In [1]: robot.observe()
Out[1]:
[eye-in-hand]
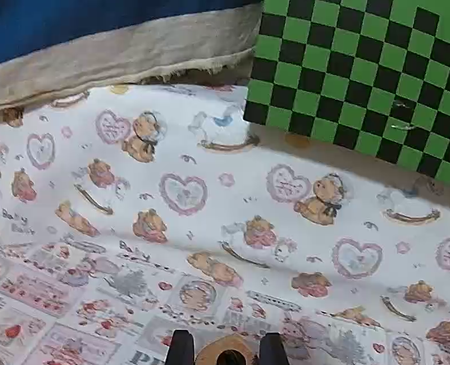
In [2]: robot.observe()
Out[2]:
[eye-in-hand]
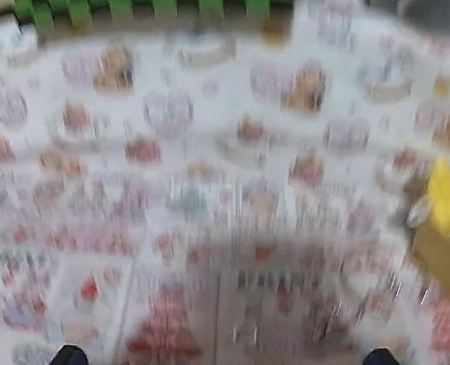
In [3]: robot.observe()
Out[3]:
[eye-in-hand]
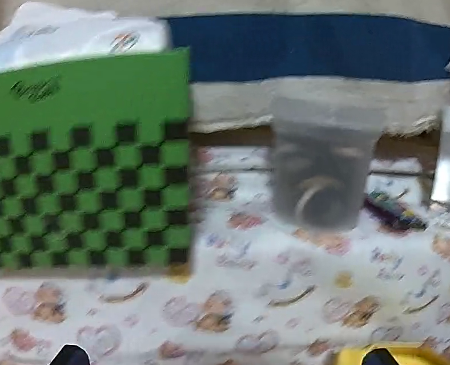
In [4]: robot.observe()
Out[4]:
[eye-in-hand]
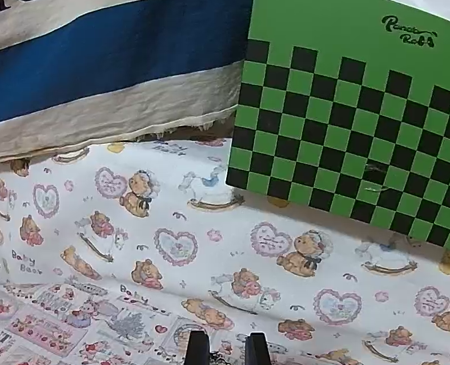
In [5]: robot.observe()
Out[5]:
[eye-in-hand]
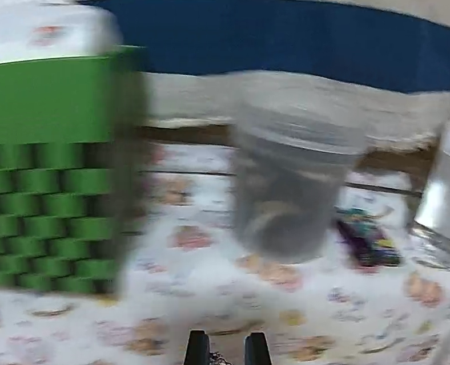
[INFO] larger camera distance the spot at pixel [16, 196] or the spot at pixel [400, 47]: the spot at pixel [400, 47]
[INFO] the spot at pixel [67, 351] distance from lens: 225 millimeters
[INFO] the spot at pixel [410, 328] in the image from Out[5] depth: 248 millimeters
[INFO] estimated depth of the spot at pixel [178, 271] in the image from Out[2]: 209 millimeters
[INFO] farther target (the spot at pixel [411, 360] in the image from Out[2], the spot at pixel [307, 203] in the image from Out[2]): the spot at pixel [307, 203] in the image from Out[2]
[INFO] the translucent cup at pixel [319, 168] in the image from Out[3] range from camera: 262 millimeters
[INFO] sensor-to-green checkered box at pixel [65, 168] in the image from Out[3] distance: 192 millimeters
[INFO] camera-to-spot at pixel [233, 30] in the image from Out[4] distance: 247 millimeters
